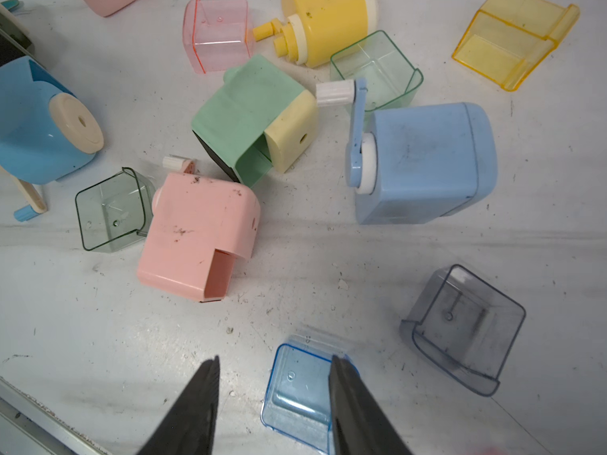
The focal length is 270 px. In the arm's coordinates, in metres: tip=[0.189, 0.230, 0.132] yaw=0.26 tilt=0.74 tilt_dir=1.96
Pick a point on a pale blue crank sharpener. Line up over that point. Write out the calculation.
Pale blue crank sharpener: pixel (425, 160)
Where the gripper would land: (293, 333)
Error right in the image ≈ 0.077 m
Error up in the image ≈ 0.093 m
Image right, in the arm's axes = (cos(yaw), sin(yaw)) = (cos(0.26), sin(0.26)) = (0.966, 0.257)
Image up, in the arm's axes = (-sin(yaw), cos(yaw)) = (-0.257, 0.966)
Move = error right × image right + error up × image up = 0.077 × (0.966, 0.257) + 0.093 × (-0.257, 0.966) = (0.050, 0.110) m
New position = tip + move = (0.189, 0.230) + (0.050, 0.110) = (0.239, 0.340) m
Length of the move = √(0.050² + 0.110²) = 0.121 m
Lined up before moving (within 0.02 m)? 0.121 ≥ 0.02, so no
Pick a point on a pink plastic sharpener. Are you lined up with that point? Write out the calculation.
Pink plastic sharpener: pixel (193, 231)
Where the gripper would land: (293, 333)
Error right in the image ≈ -0.062 m
Error up in the image ≈ 0.064 m
Image right, in the arm's axes = (cos(yaw), sin(yaw)) = (cos(0.26), sin(0.26)) = (0.966, 0.257)
Image up, in the arm's axes = (-sin(yaw), cos(yaw)) = (-0.257, 0.966)
Move = error right × image right + error up × image up = -0.062 × (0.966, 0.257) + 0.064 × (-0.257, 0.966) = (-0.076, 0.046) m
New position = tip + move = (0.189, 0.230) + (-0.076, 0.046) = (0.113, 0.276) m
Length of the move = √((-0.076)² + 0.046²) = 0.089 m
Lined up (within 0.02 m)? 0.089 ≥ 0.02, so no
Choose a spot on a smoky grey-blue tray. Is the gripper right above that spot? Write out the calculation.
Smoky grey-blue tray: pixel (462, 329)
Where the gripper would land: (293, 333)
Error right in the image ≈ 0.124 m
Error up in the image ≈ 0.005 m
Image right, in the arm's axes = (cos(yaw), sin(yaw)) = (cos(0.26), sin(0.26)) = (0.966, 0.257)
Image up, in the arm's axes = (-sin(yaw), cos(yaw)) = (-0.257, 0.966)
Move = error right × image right + error up × image up = 0.124 × (0.966, 0.257) + 0.005 × (-0.257, 0.966) = (0.118, 0.037) m
New position = tip + move = (0.189, 0.230) + (0.118, 0.037) = (0.307, 0.267) m
Length of the move = √(0.118² + 0.037²) = 0.124 m
Lined up (within 0.02 m)? 0.124 ≥ 0.02, so no
